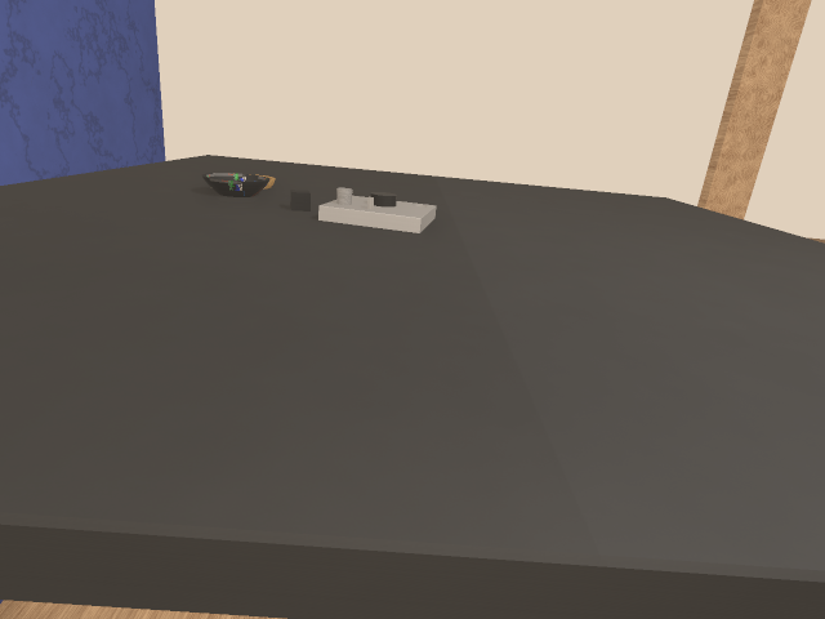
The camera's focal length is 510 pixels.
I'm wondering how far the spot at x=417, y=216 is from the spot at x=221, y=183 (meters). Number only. 0.249
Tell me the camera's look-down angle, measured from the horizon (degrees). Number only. 20
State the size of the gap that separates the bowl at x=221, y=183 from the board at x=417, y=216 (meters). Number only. 0.104
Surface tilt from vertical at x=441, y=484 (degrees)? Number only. 90
